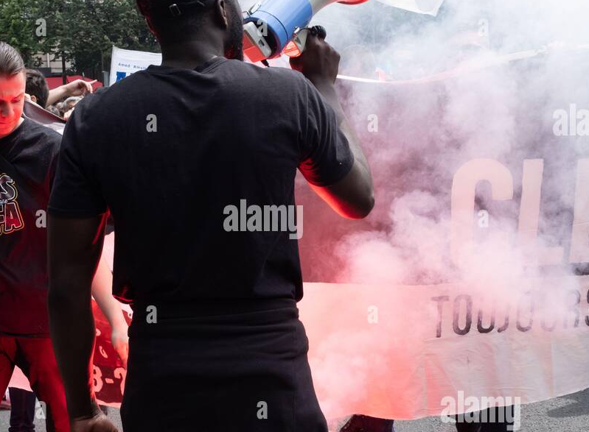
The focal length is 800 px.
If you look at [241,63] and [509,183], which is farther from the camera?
[509,183]

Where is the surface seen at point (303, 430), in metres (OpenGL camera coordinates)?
(0.02, -0.47, -1.72)

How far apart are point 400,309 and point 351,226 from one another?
17.3 inches

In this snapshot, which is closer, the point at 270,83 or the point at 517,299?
the point at 270,83

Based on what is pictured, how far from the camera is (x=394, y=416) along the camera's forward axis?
3645 millimetres

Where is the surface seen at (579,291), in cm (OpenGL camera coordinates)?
(128, -34, -360)

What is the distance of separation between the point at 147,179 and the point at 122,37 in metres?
31.4

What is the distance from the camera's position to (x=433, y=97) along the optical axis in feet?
11.8

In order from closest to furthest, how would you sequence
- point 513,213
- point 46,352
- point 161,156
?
point 161,156, point 46,352, point 513,213

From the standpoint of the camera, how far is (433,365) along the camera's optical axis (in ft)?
11.9

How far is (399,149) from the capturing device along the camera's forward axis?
143 inches

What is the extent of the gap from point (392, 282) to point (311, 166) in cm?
190

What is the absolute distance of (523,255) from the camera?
357cm

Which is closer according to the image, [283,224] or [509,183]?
[283,224]

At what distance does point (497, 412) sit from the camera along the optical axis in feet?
12.1

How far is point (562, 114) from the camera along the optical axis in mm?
3595

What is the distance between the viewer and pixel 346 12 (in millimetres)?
5330

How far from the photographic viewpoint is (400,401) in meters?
3.64

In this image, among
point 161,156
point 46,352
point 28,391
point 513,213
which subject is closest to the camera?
point 161,156

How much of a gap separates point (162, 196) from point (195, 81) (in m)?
0.25

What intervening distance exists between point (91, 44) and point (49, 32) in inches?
95.3

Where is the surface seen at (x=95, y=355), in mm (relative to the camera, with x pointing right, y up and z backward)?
(-945, -661, -3719)

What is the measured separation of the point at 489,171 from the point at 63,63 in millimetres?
28985
